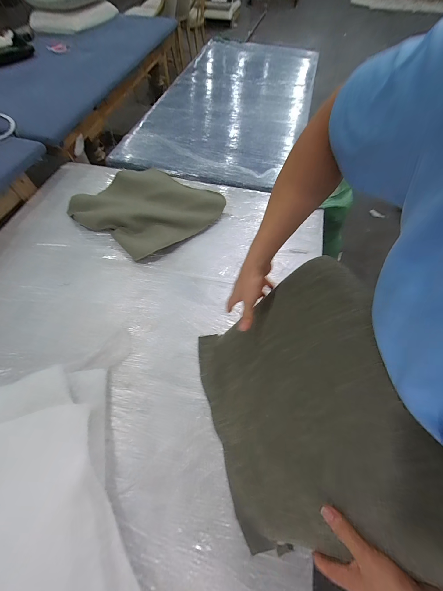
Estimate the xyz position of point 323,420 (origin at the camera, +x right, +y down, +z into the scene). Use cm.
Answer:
(16.2, 20.0, 36.9)

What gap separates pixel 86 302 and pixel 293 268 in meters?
0.694

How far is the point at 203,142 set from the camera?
114.8cm

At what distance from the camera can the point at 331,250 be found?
1.233 metres

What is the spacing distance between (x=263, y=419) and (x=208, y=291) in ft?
1.340

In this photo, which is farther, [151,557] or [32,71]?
[32,71]

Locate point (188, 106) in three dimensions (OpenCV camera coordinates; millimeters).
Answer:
(-196, -1111, 1360)

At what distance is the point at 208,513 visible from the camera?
496mm

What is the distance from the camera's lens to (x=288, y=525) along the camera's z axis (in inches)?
16.25

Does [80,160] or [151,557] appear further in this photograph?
[80,160]

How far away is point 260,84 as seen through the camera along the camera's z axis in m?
1.515

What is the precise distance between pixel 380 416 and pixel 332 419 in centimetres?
7.3

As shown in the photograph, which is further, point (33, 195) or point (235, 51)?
point (235, 51)

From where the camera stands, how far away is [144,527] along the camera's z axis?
19.06 inches

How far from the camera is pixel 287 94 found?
142.7 centimetres

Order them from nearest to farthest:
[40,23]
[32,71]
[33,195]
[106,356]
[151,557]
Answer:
[151,557] < [106,356] < [33,195] < [32,71] < [40,23]

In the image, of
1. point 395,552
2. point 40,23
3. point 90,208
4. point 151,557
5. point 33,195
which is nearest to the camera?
point 395,552

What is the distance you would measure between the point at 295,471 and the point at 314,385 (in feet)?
0.534

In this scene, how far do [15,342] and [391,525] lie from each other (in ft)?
2.982

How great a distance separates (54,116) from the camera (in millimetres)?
1560

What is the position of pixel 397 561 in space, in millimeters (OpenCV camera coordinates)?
(214, 322, 281)

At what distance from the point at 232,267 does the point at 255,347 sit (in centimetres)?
36.1

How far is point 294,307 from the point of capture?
42.8 cm
